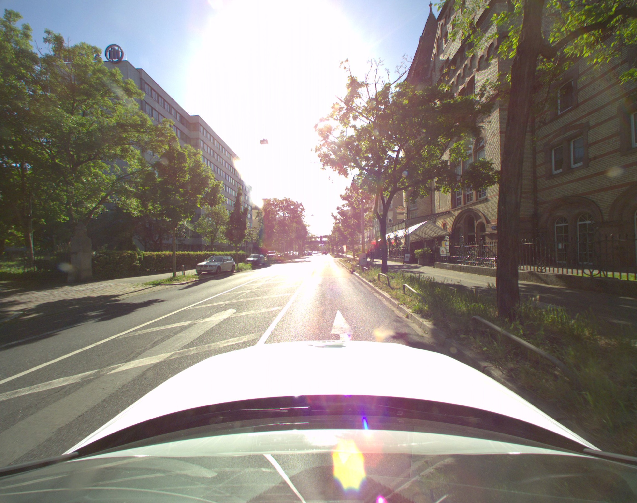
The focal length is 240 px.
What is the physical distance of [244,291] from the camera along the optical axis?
9439 millimetres

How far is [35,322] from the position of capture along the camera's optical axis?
6.03 meters

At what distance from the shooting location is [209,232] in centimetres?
4285

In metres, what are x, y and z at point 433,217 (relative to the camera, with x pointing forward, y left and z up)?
(23.86, -11.06, 3.20)

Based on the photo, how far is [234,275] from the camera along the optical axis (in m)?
17.8

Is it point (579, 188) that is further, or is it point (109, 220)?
point (109, 220)

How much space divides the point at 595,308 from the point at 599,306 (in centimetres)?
31

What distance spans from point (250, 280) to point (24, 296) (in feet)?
27.4

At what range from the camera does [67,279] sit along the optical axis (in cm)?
1245

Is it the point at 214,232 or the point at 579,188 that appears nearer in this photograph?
the point at 579,188

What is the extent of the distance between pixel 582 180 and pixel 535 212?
283cm

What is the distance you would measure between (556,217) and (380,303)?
44.7 feet

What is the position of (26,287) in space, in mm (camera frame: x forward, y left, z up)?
(10768, 13406, -1666)

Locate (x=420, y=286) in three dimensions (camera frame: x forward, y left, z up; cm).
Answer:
(768, -313, -115)

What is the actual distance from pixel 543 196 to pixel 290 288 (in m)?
15.6

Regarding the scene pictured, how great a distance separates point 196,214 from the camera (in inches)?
586

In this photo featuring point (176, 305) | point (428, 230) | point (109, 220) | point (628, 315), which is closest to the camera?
point (628, 315)

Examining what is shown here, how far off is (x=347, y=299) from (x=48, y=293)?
476 inches

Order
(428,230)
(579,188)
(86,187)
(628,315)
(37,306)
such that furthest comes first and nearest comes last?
1. (428,230)
2. (86,187)
3. (579,188)
4. (37,306)
5. (628,315)

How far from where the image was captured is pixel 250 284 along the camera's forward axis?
1143 centimetres

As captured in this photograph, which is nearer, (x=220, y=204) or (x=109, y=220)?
(x=220, y=204)

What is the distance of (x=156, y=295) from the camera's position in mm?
9681

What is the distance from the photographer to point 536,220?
14199 millimetres
